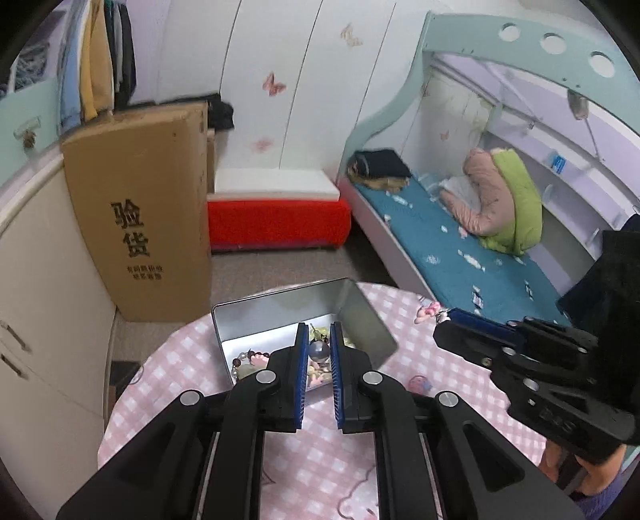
Pixel <487, 122> and pixel <456, 367>: which one is nearer to the camera? Tell me briefly.
Pixel <456, 367>, I think.
Pixel <295, 83> and pixel <427, 157>: which one is nearer to the camera? Tell me briefly.
Pixel <295, 83>, I think.
Pixel <497, 195> and pixel <495, 127>: which one is nearer to the camera? Tell me briefly.
Pixel <497, 195>, I think.
What's the distance to pixel <432, 378> from the camera position in inches? Round it. Tell me briefly.
10in.
What distance separates pixel <487, 122> from pixel <295, 83> in inches? Round it. Tell me briefly.
My estimate is 62in.
what is distance between pixel <497, 195> and pixel <456, 367>
In inches, please. Round it. Tell me briefly.
~51in
Measure the straight-line distance from pixel <495, 127> to pixel <432, 378>. In inches, please. Round it. Tell me briefly.
The distance is about 85in.
